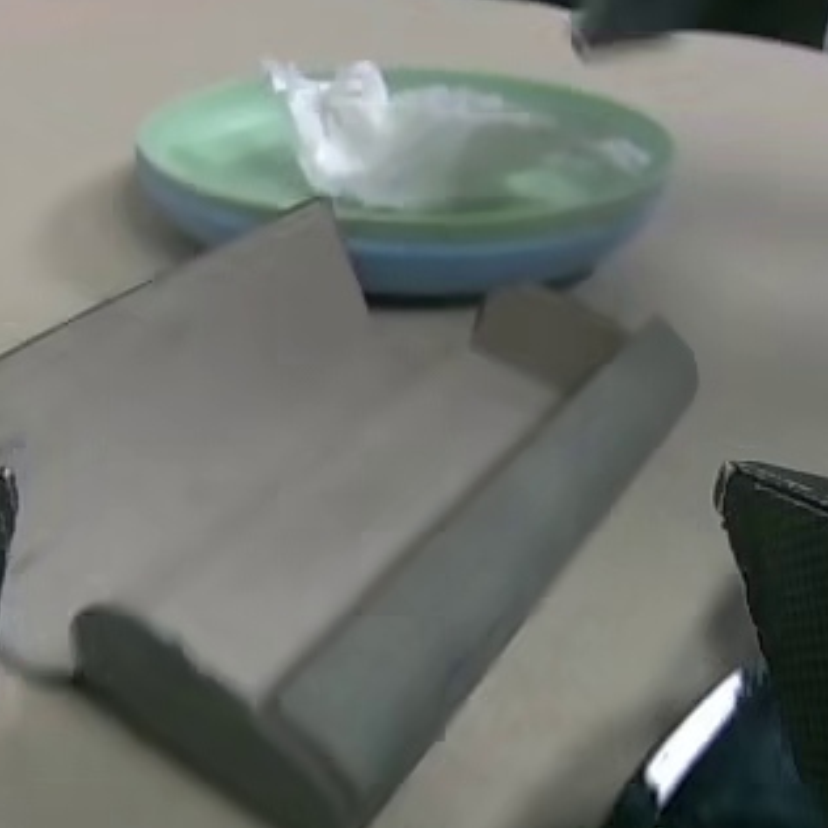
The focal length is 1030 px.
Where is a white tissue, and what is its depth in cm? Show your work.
Location: (373, 145)
Endpoints: (294, 128), (535, 148)
Apparent span = √((535 − 294)² + (148 − 128)²) = 242 px
Real span ≈ 8.7 cm
Depth = focal length × real span ÷ apparent span = 1030 × 8.7 ÷ 242 = 37.0 cm
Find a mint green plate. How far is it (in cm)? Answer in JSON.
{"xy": [216, 145], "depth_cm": 40.8}
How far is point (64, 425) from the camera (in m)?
0.228
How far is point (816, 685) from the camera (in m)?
0.084
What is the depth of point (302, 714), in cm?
15.7
